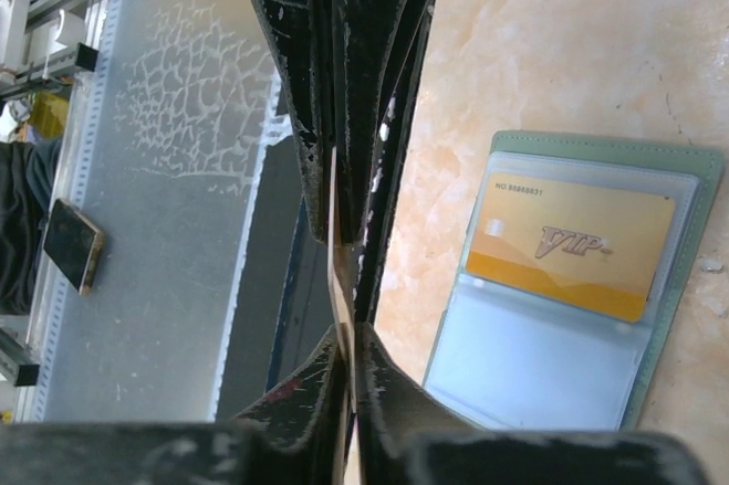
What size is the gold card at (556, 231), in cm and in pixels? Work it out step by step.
Real span ~ 8.4 cm
Edge pixels: (480, 209), (658, 262)
Apparent span = sqrt((658 - 480)**2 + (262 - 209)**2) = 186 px
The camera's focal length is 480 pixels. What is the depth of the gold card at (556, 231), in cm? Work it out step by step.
Depth = focal length * real span / apparent span = 480 * 8.4 / 186 = 21.7 cm
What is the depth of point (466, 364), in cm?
24.9
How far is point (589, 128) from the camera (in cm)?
23.1
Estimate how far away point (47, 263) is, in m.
0.65
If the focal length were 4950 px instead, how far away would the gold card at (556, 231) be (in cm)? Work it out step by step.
Depth = focal length * real span / apparent span = 4950 * 8.4 / 186 = 223.5 cm
